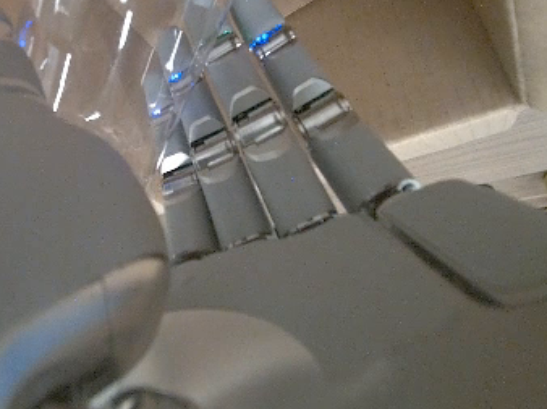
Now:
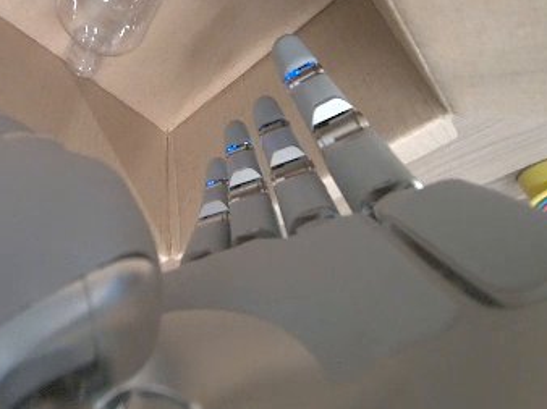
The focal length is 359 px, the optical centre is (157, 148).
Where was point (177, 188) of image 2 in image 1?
hidden
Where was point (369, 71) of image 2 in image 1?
[430, 40]
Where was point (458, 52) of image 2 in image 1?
out of view
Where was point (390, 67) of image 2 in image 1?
[458, 38]
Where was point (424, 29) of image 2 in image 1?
out of view
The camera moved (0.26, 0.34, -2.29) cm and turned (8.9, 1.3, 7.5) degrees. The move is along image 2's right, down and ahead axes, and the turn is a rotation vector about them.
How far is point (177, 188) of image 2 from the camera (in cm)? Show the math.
Same point in image 1: hidden, so can't triangulate
Estimated depth ≈ 32.5 cm
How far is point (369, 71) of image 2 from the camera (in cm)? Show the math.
Same point in image 1: (430, 40)
Lens distortion: small, but non-square pixels can throw off triangulation
Estimated depth ≈ 22.8 cm
